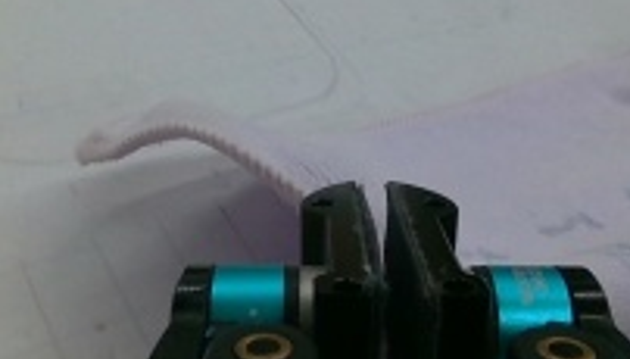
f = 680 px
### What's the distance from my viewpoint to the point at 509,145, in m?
0.259 meters.

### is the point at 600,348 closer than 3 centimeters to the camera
No.

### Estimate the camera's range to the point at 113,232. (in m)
0.189 meters.

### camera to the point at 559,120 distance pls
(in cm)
27.8 centimeters.

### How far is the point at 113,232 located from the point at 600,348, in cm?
14.6 centimeters.

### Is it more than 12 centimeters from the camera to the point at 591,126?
Yes.

